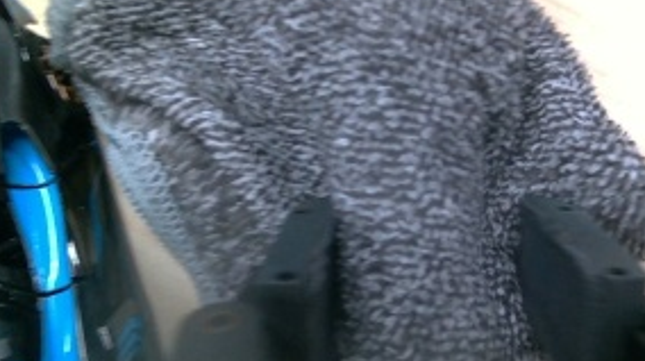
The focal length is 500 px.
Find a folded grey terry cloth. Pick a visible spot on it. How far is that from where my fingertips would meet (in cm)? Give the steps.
Where the fingertips would meet: pixel (424, 235), depth ≈ 11.2 cm
Folded grey terry cloth: pixel (382, 105), depth ≈ 9.2 cm
Forward = object depth − fingertip depth = 9.2 − 11.2 = -2.0 cm
Right of the fingertips ≈ -0.9 cm
Down from the fingertips ≈ -2.5 cm
Total distance = √(forward² + right² + down²) = √((-2.0)² + (-0.9)² + (-2.5)²) = 3.3 cm
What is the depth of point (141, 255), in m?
0.122
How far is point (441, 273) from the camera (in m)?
0.088
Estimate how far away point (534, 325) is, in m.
0.088
